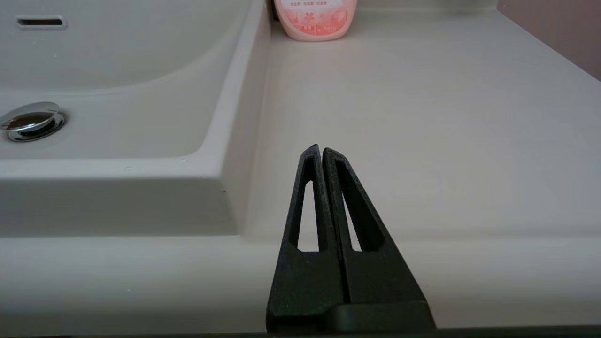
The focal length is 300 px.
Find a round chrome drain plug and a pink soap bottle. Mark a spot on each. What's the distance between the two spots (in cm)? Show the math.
Round chrome drain plug: at (32, 121), depth: about 37.4 cm
Pink soap bottle: at (316, 20), depth: about 38.4 cm
Offset in the image plane: about 37.7 cm
Depth offset = 38.4 - 37.4 = 1.0 cm
Total distance = sqrt(offset in the image plane^2 + depth offset^2) = sqrt(37.7^2 + 1.0^2) = 37.7 cm
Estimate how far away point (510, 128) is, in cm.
27.7
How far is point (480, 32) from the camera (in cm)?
41.1
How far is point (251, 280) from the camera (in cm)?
17.6
